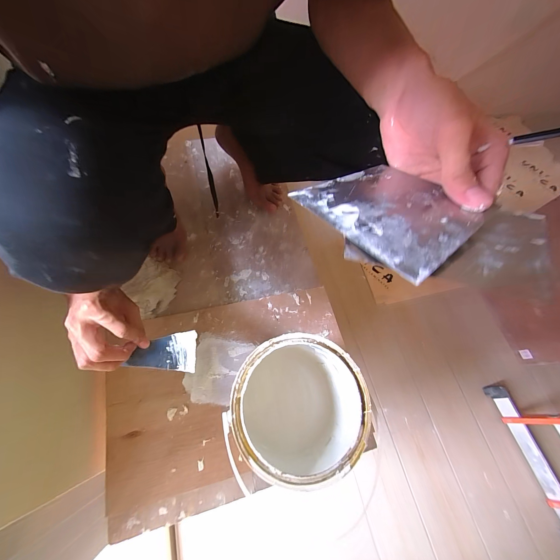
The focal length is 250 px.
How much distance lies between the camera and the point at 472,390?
42.94 inches

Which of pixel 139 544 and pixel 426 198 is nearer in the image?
pixel 426 198

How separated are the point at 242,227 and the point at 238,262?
0.099 m

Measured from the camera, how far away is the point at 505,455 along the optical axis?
3.249ft

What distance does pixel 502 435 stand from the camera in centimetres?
102.0

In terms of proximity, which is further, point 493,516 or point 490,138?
point 493,516

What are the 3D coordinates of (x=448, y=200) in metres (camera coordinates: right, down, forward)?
(0.126, -0.059, 0.190)

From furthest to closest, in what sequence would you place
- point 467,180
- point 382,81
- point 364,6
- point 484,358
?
point 484,358, point 364,6, point 382,81, point 467,180

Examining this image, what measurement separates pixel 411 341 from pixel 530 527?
0.713 metres

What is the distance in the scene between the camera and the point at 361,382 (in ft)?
1.016

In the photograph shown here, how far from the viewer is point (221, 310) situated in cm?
52.7

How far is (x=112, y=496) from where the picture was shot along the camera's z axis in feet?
1.274

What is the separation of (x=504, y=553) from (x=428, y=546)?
0.263 meters

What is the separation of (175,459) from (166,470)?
19mm

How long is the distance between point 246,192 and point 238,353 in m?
0.394

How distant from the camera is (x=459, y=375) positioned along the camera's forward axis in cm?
111.3

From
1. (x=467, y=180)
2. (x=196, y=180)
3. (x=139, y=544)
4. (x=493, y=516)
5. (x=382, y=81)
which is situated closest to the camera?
(x=467, y=180)

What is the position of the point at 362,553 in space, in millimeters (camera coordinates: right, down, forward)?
(280, 933, 855)

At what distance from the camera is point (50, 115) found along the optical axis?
0.659 feet

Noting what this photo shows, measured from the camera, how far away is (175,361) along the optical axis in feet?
1.117

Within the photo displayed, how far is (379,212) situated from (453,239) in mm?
55

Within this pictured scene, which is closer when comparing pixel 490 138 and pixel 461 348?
pixel 490 138

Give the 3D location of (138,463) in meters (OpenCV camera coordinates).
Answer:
(-0.231, 0.299, 0.410)
